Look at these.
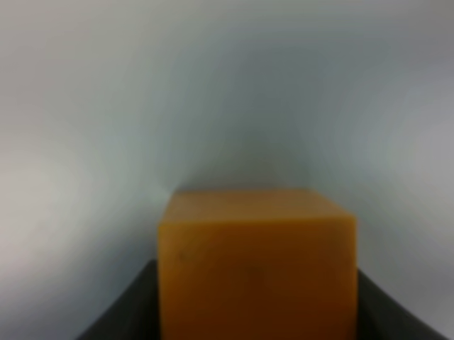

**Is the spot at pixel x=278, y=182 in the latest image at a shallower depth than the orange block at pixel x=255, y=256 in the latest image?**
no

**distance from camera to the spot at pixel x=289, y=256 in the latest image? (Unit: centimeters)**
about 9.4 centimeters

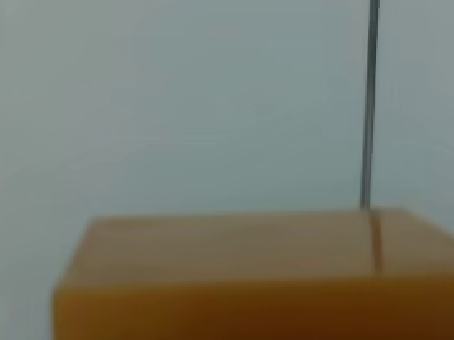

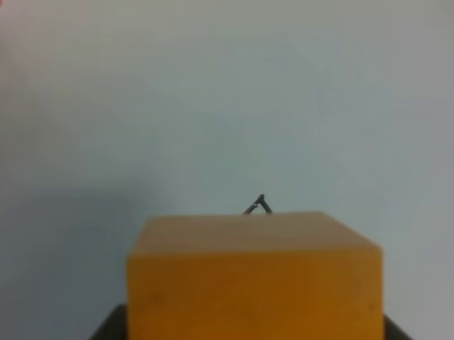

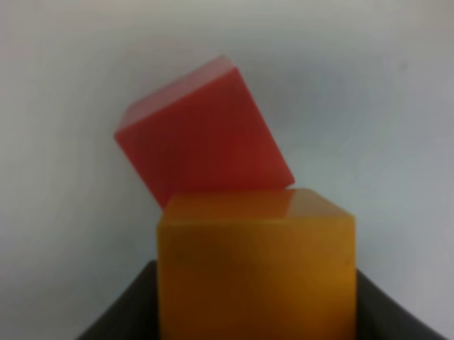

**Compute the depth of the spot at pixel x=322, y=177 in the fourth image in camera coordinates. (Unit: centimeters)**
about 17.8 centimeters

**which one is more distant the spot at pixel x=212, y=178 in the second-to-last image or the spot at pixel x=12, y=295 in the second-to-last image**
the spot at pixel x=212, y=178 in the second-to-last image

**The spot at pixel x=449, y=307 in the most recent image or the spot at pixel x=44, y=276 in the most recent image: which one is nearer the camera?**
the spot at pixel x=449, y=307 in the most recent image

